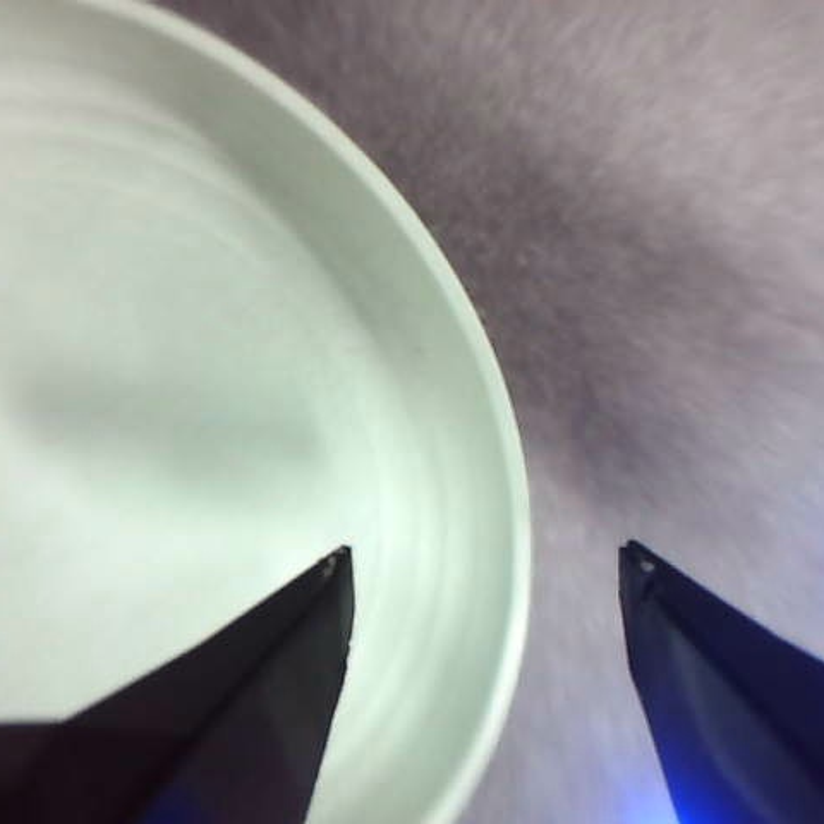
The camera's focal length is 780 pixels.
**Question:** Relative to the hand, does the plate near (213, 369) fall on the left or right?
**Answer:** My answer: left.

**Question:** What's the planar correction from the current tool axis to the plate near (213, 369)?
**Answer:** The gripper should go 2.2 inches left and 0.9 inches up.

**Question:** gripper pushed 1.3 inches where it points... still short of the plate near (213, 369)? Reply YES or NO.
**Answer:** YES

